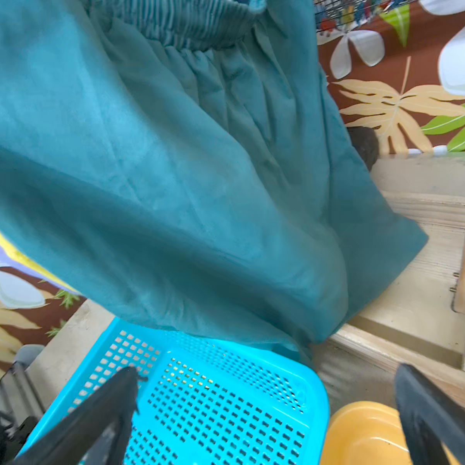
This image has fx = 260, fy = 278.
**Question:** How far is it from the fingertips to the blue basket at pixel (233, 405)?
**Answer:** It's 31.9 centimeters.

